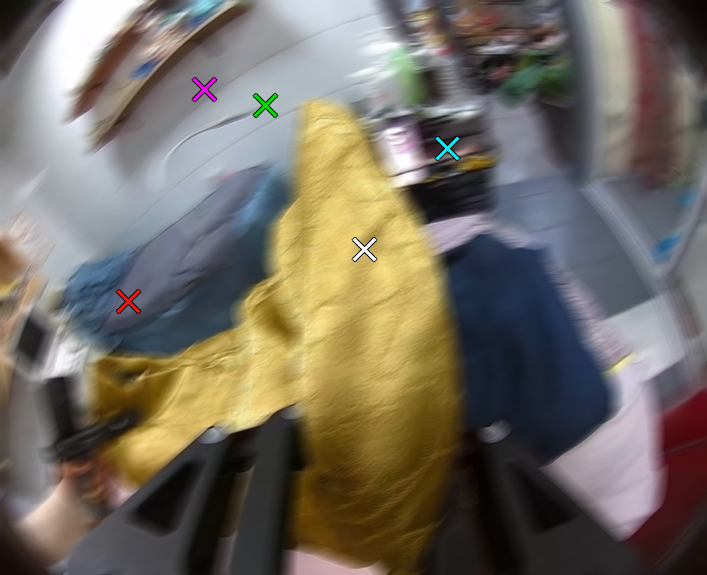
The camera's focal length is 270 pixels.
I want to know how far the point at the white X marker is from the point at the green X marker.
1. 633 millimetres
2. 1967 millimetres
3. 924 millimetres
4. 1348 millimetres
4.
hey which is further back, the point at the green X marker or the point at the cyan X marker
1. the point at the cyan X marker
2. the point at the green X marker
2.
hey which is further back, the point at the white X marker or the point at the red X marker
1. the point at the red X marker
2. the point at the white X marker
1.
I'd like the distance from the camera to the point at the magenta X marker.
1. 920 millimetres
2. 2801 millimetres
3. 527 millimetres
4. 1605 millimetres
1.
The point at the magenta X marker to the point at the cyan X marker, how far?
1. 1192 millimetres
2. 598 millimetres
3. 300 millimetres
1.
